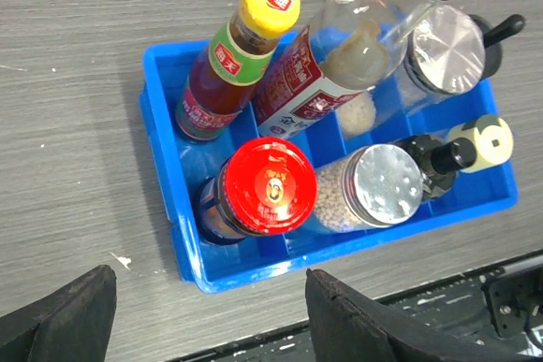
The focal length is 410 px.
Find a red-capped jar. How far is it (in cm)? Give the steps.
Pixel: (256, 203)
Endpoints: (245, 144), (263, 236)
Apparent span = √((263 − 245)² + (236 − 144)²) = 94 px
True span ≈ 6.2 cm
Distance = focal length × true span ÷ apparent span = 410 × 6.2 ÷ 94 = 27.0 cm
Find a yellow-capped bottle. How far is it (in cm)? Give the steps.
Pixel: (231, 65)
Endpoints: (206, 47), (260, 78)
Apparent span = √((260 − 206)² + (78 − 47)²) = 62 px
True span ≈ 4.1 cm
Distance = focal length × true span ÷ apparent span = 410 × 4.1 ÷ 62 = 27.1 cm
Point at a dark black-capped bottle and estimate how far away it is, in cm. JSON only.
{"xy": [440, 158], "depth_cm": 31.8}
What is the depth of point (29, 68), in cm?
36.6
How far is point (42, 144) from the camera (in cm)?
36.4
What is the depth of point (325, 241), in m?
0.364
